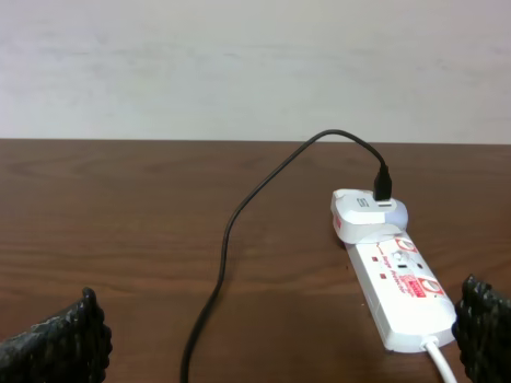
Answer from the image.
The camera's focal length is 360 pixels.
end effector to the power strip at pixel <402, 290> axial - 16.3 cm.
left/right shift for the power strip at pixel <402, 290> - 10.6 cm right.
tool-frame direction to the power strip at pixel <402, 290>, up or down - Down.
